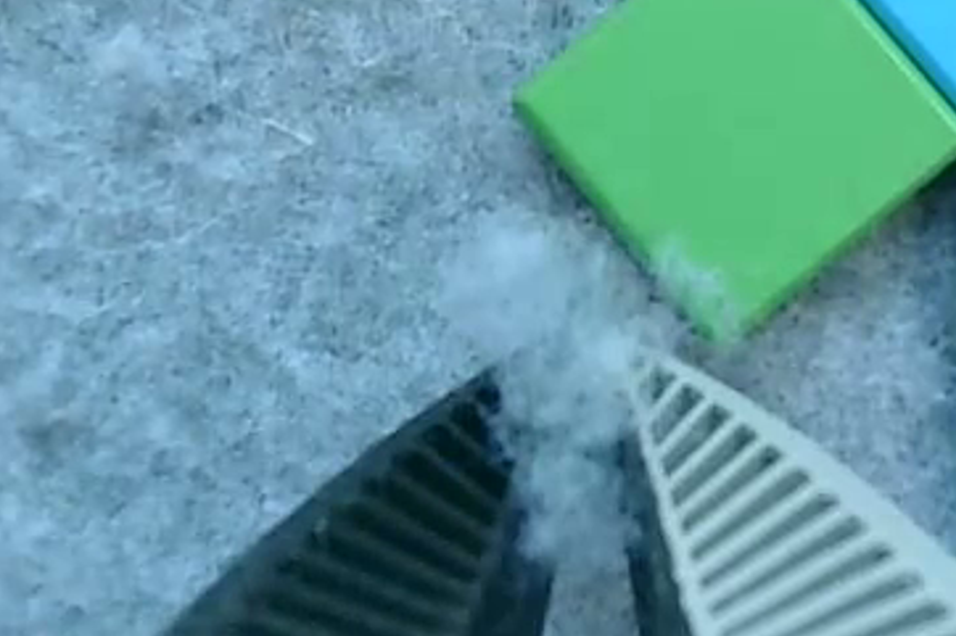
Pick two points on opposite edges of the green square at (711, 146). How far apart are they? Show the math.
Real size ~ 3.4 cm
Edges: (617, 227), (868, 13)
Size in the image = sqrt((868 - 617)**2 + (227 - 13)**2) = 330 px
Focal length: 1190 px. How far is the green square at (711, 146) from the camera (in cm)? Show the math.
Depth = focal length * real size / size in the image = 1190 * 3.4 / 330 = 12.3 cm
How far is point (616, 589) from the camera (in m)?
0.128
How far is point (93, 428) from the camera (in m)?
0.134
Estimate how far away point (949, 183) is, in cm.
12.8
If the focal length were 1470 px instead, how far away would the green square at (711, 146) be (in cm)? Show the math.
Depth = focal length * real size / size in the image = 1470 * 3.4 / 330 = 15.1 cm
